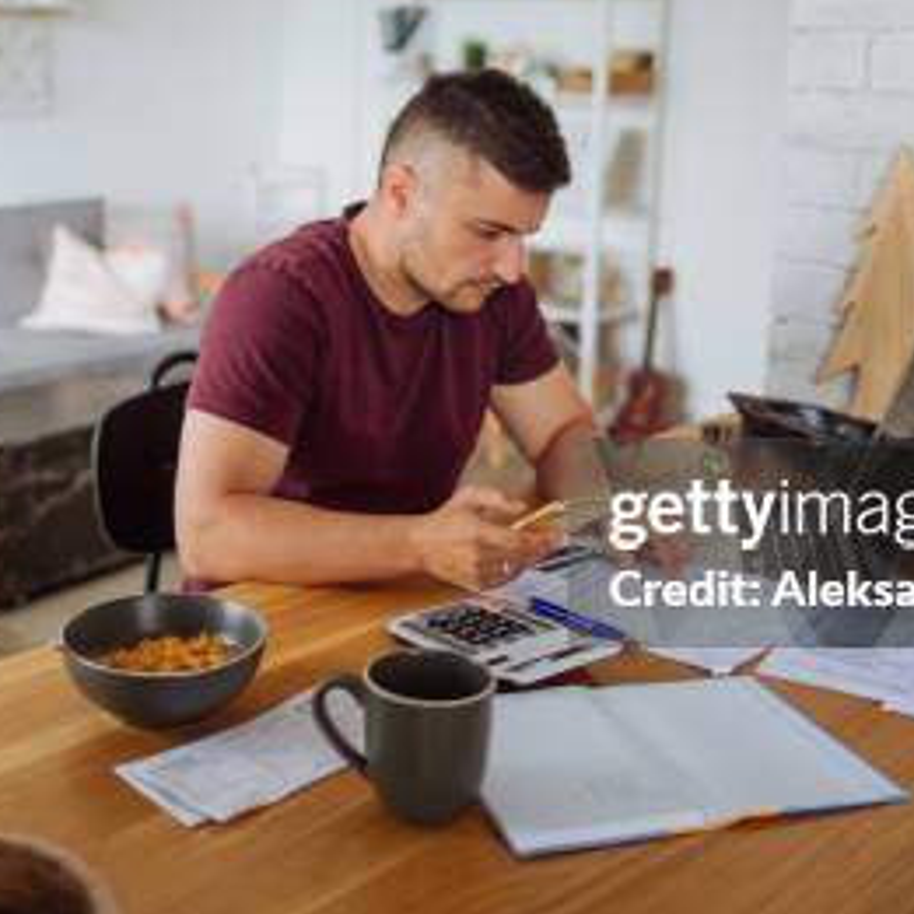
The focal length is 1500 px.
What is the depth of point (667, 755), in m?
1.112
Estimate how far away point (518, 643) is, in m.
1.332
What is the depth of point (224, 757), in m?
1.094
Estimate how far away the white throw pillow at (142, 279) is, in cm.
489.5
